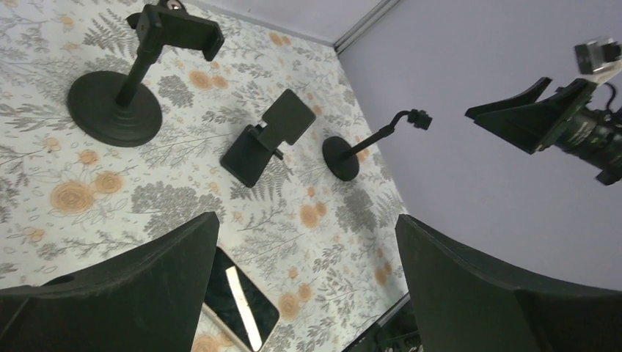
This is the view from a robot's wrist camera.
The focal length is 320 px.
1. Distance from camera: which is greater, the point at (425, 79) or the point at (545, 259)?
The point at (425, 79).
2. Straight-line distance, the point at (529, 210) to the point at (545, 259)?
121 millimetres.
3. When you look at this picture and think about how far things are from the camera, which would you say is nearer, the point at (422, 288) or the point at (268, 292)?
The point at (422, 288).
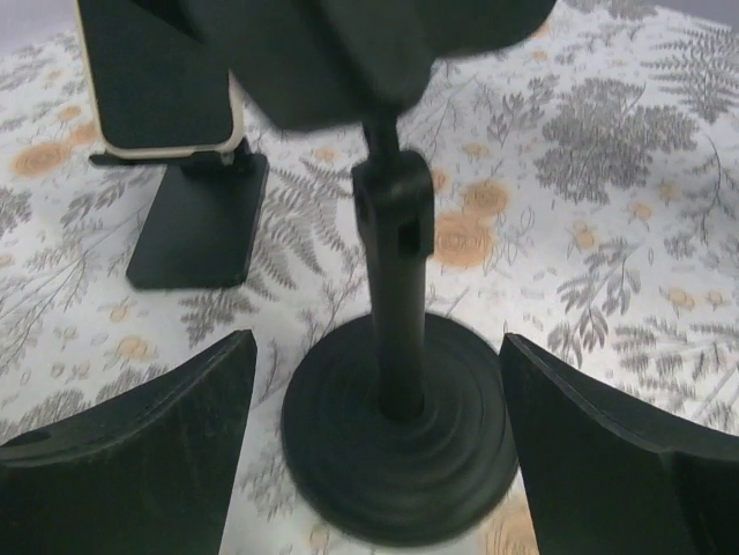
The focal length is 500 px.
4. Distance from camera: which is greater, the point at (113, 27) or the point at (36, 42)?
The point at (36, 42).
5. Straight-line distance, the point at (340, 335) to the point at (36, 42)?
470 millimetres.
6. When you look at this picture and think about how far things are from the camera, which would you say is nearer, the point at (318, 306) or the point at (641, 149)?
The point at (318, 306).
